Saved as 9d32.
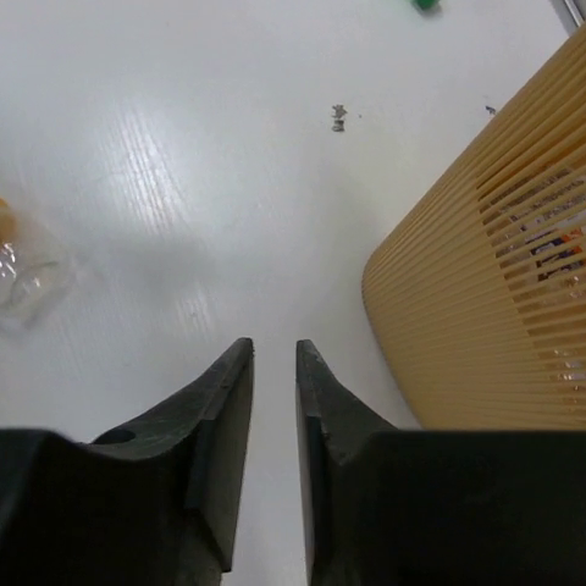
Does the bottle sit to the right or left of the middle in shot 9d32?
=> Left
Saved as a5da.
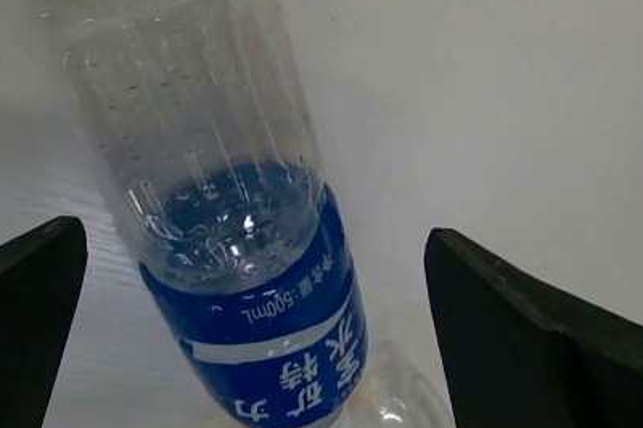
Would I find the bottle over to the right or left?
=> Left
